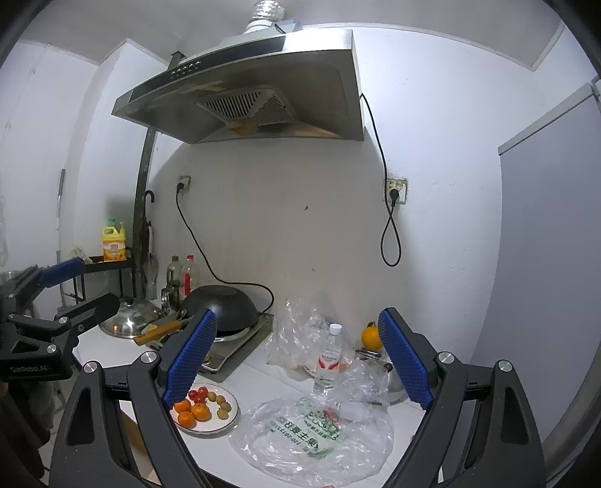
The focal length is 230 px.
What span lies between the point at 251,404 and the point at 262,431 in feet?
0.36

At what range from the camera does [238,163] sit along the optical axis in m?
0.98

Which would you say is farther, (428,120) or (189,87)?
(428,120)

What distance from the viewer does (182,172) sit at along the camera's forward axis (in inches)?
42.84

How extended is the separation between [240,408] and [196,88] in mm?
909

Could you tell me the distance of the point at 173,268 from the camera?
3.320ft

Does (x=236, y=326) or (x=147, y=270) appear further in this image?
(x=147, y=270)

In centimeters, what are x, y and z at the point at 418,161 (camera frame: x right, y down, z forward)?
(46.3, -32.2, 75.8)

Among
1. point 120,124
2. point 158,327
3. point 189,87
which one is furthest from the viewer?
point 120,124

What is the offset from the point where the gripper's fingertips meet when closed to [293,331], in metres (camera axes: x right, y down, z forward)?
(-0.013, 0.202, 0.479)

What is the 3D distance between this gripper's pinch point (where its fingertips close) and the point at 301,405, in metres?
0.51

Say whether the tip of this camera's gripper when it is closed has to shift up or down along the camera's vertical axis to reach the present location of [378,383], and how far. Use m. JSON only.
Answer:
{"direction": "down", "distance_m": 0.290}

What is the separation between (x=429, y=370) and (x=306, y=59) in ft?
1.80

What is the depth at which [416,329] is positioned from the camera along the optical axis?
2.578 ft

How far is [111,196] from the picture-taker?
1.00m

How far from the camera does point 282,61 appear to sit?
39.5cm

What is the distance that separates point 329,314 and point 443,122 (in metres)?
0.93

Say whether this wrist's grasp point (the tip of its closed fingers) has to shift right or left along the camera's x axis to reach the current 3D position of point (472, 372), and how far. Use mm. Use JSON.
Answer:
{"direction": "right", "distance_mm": 67}

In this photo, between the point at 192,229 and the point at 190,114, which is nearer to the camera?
the point at 190,114

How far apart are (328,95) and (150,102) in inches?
23.21

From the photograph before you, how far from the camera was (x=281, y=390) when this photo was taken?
1.865 ft

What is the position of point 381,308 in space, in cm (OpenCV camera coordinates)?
(32.2, 24.1, 82.8)

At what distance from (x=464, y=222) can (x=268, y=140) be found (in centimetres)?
88.0

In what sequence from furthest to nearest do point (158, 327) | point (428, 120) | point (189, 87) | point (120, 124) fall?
point (120, 124) → point (428, 120) → point (158, 327) → point (189, 87)

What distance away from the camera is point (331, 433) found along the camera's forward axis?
0.41 m

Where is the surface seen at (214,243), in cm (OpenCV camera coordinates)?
(-38.7, -1.2, 103.4)

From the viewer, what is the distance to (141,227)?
111.3 cm
